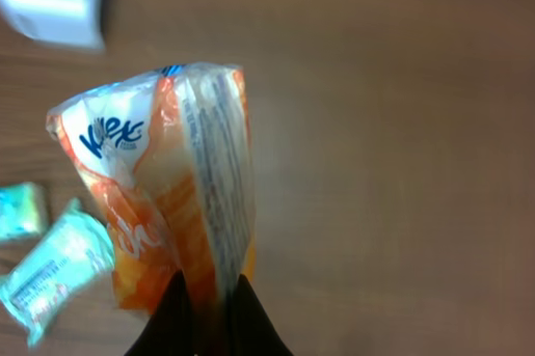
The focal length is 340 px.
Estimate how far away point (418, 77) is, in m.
0.38
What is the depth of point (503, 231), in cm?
36.7
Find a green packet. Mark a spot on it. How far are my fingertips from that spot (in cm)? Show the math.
Where the fingertips would meet: at (219, 291), depth ≈ 9.5 cm
Green packet: at (72, 256), depth ≈ 32.8 cm
Ahead = object depth - fingertip depth = 32.8 - 9.5 = 23.3 cm
Right of the fingertips ≈ -14.4 cm
Down from the fingertips ≈ 5.3 cm
Distance = √(ahead² + right² + down²) = √(23.3² + (-14.4)² + 5.3²) = 27.9 cm
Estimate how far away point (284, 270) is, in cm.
35.5
